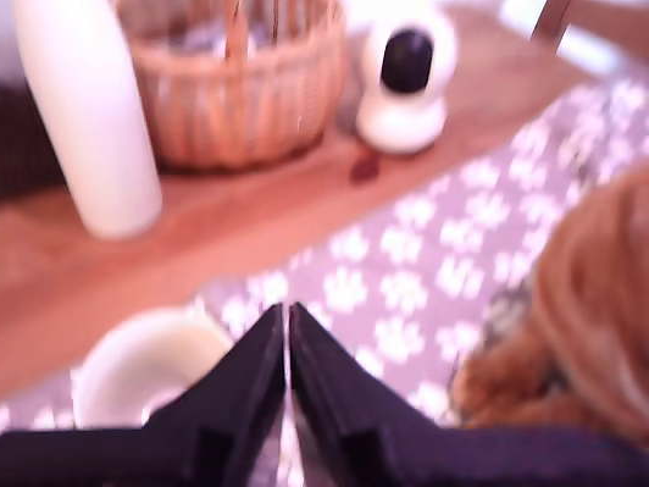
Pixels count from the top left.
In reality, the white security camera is 2.8 inches wide.
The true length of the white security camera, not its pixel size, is 4.7 inches.
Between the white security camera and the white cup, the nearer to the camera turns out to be the white cup.
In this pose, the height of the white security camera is 4.6 inches.
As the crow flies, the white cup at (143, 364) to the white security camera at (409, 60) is 12.1 inches.
